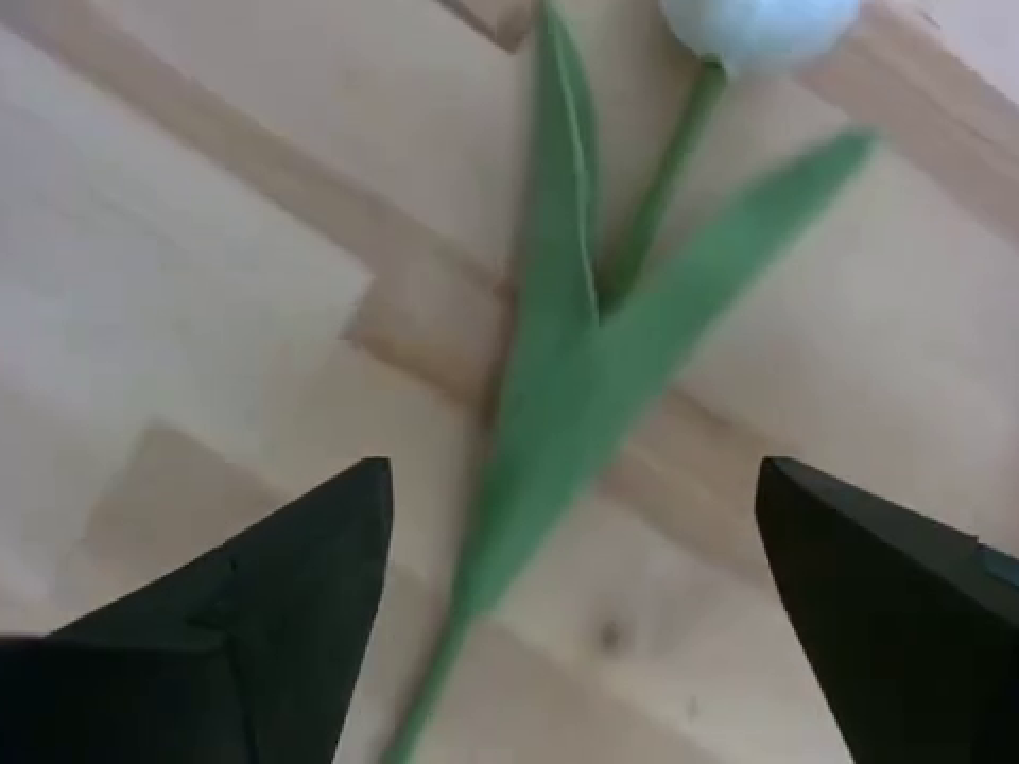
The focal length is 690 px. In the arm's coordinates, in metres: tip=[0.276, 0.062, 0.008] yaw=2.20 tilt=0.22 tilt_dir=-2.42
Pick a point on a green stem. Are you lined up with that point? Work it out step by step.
Green stem: at (707, 88)
Going straight down, the gripper lands at: (587, 469)
Gap right in the image ≈ 0.020 m
Gap up in the image ≈ 0.067 m
Image right, in the arm's axes = (cos(yaw), sin(yaw)) = (cos(2.20), sin(2.20)) = (-0.589, 0.808)
Image up, in the arm's axes = (-sin(yaw), cos(yaw)) = (-0.808, -0.589)
Move = gap right × image right + gap up × image up = 0.020 × (-0.589, 0.808) + 0.067 × (-0.808, -0.589) = (-0.066, -0.023) m
Goal = tip + move = (0.276, 0.062) + (-0.066, -0.023) = (0.210, 0.039) m
Length of the move = √((-0.066)² + (-0.023)²) = 0.070 m
Lined up (within 0.02 m)? 0.070 ≥ 0.02, so no
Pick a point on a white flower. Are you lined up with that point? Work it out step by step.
White flower: at (758, 35)
Going straight down, the gripper lands at: (587, 469)
Gap right in the image ≈ 0.023 m
Gap up in the image ≈ 0.070 m
Image right, in the arm's axes = (cos(yaw), sin(yaw)) = (cos(2.20), sin(2.20)) = (-0.589, 0.808)
Image up, in the arm's axes = (-sin(yaw), cos(yaw)) = (-0.808, -0.589)
Move = gap right × image right + gap up × image up = 0.023 × (-0.589, 0.808) + 0.070 × (-0.808, -0.589) = (-0.070, -0.023) m
Goal = tip + move = (0.276, 0.062) + (-0.070, -0.023) = (0.206, 0.039) m
Length of the move = √((-0.070)² + (-0.023)²) = 0.074 m
Lined up (within 0.02 m)? 0.074 ≥ 0.02, so no
